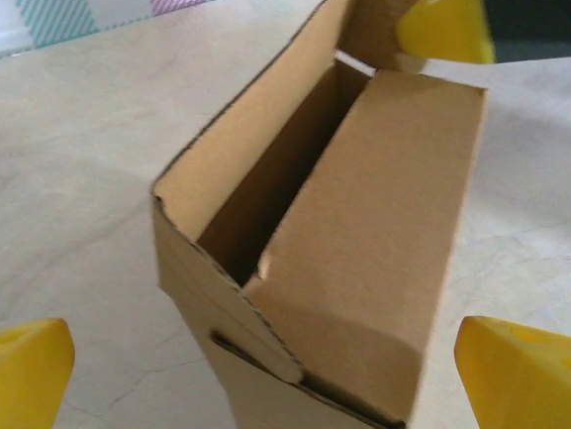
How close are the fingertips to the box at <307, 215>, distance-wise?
4.2 centimeters.
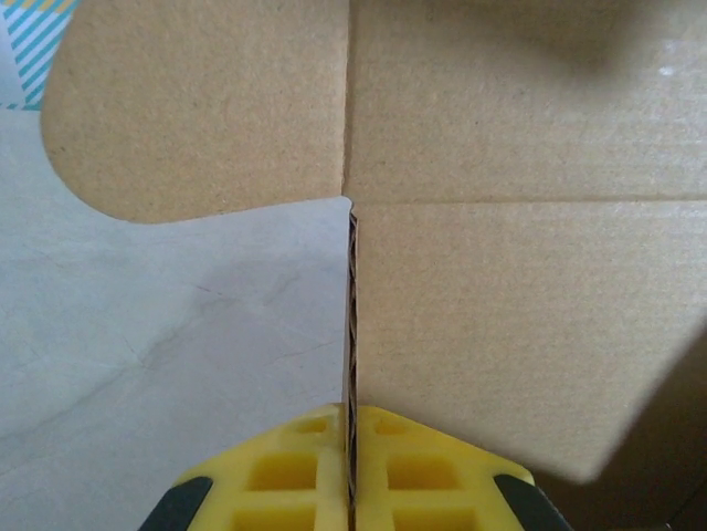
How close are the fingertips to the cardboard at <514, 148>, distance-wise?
6.5 centimeters.
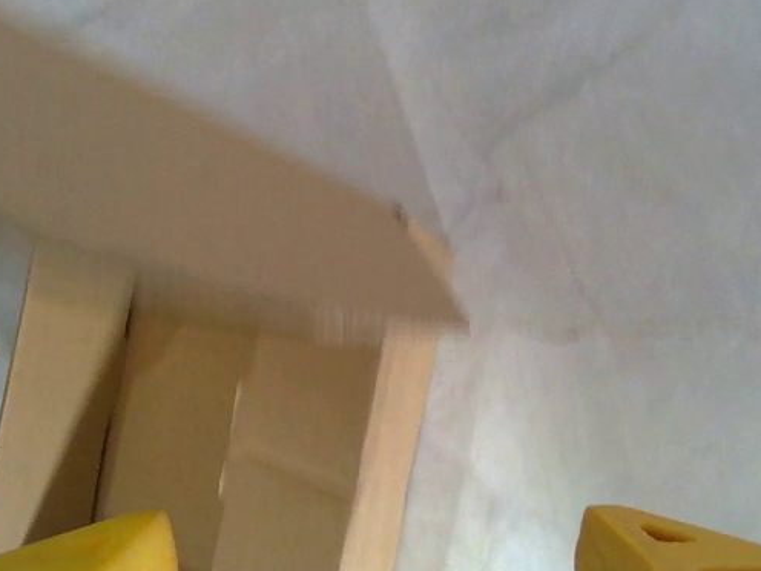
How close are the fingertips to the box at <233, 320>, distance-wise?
17.1 centimeters.
